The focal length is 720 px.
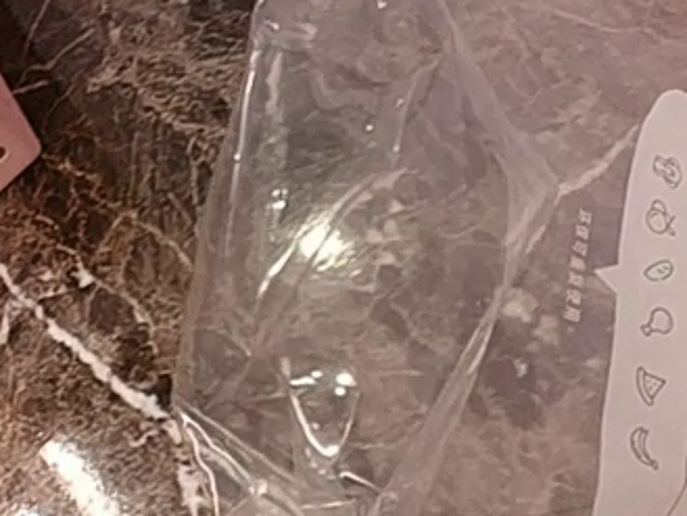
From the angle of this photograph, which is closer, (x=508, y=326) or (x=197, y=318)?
(x=508, y=326)

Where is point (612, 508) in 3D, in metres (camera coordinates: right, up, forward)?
(0.086, -0.082, 0.212)

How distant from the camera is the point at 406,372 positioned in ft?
0.788

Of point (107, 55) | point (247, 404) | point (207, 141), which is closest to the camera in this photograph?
point (247, 404)

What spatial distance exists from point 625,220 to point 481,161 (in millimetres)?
56

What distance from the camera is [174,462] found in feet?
0.812

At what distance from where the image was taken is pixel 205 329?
0.852 feet

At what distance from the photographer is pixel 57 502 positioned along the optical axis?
251mm

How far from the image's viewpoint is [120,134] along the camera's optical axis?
0.298m

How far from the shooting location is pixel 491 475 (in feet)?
0.737

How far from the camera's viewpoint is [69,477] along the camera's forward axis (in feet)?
0.831

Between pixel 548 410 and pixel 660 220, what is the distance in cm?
7.7

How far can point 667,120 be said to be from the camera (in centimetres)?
24.5

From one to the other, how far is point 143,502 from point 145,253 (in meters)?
0.096

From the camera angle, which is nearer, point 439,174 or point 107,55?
point 439,174

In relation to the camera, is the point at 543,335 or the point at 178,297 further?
the point at 178,297

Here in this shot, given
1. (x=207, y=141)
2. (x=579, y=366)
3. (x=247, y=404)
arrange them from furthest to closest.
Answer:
(x=207, y=141) > (x=247, y=404) > (x=579, y=366)

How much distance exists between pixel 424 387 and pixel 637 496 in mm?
80

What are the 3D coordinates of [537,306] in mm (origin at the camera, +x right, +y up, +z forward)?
(65, -17, 236)

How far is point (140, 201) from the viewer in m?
0.285

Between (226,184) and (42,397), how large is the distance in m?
0.114

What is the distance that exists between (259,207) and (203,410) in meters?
0.078

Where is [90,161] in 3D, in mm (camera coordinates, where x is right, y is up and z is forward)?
(-110, 40, 297)
